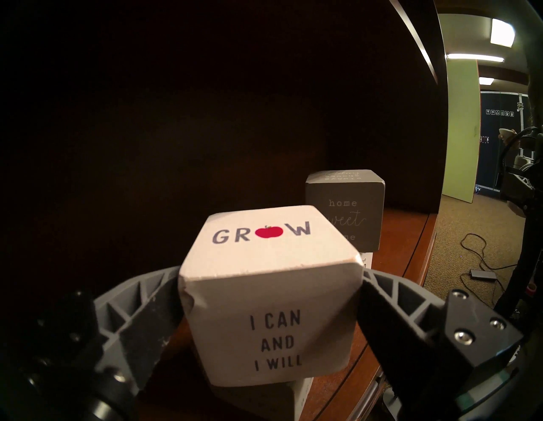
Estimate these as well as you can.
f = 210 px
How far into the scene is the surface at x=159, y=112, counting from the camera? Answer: 10.3 inches.
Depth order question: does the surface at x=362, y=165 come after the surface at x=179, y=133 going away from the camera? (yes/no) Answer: Yes.
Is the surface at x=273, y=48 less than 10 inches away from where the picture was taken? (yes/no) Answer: Yes.
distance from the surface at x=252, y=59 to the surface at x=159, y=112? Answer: 5.6 inches.
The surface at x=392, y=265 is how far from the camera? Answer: 11.6 inches.
